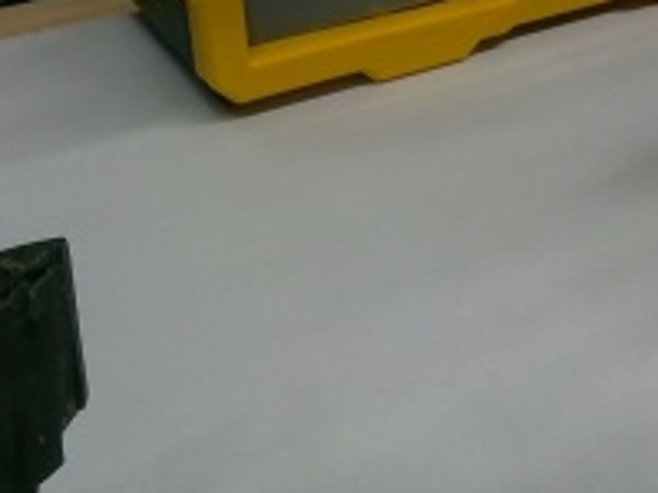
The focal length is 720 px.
<question>camera distance: pixel (385, 319) less than pixel (381, 200)? (yes/no)</question>
<answer>Yes</answer>
<question>What's the depth to pixel (633, 266)?</question>
<answer>225 mm</answer>
<question>What's the z-distance of pixel (543, 147) from the camera?</question>
<answer>279 mm</answer>
<question>Give an estimate of the distance between pixel (183, 253) and pixel (54, 160).</question>
<answer>79 mm</answer>
<question>Hey, which is nearer the camera, pixel (54, 160) or pixel (467, 445)?</question>
<answer>Pixel (467, 445)</answer>
<question>Distance of pixel (183, 253) from camera < 100 mm? (yes/no)</question>
<answer>No</answer>
<question>Measure pixel (385, 319) to pixel (381, 200), straight line.</question>
<answer>58 mm</answer>
<question>How far is pixel (543, 147) to pixel (467, 445)?</question>
<answer>145 mm</answer>
